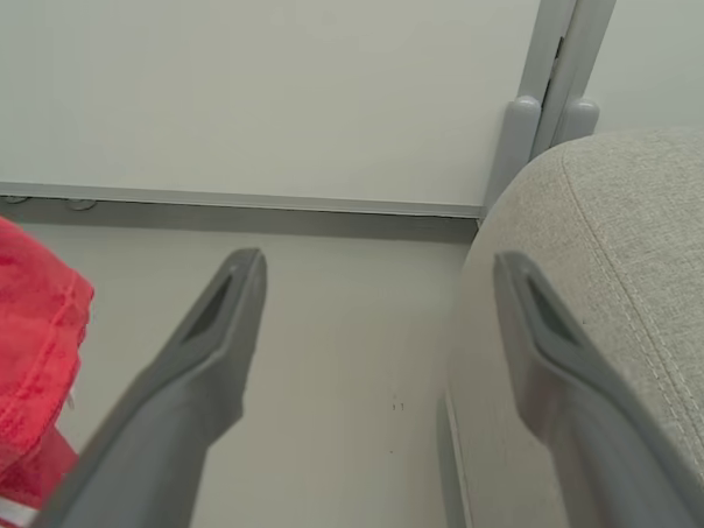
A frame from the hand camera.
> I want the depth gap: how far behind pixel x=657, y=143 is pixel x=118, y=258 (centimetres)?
38.1 centimeters
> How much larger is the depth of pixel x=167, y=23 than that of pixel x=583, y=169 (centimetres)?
22.1 centimeters
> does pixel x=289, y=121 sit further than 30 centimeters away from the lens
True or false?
true
